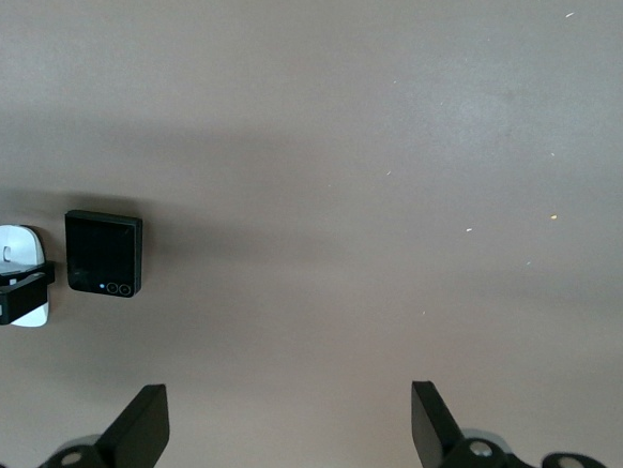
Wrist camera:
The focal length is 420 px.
### Determine whether the phone at (104,252) is positioned at a distance of less than 200mm from the camera.
no

### In this picture, how far from the camera is the spot at pixel (462,172)?
392mm.

### how about the spot at pixel (135,373), is it farther than 300mm from the camera
yes

### Estimate depth: the spot at pixel (442,58).
That's 367mm.

### The spot at pixel (176,466) is how far from the camera?
About 503mm.

### Where along the depth axis is the spot at pixel (541,291), counting from the camera?
419mm from the camera.

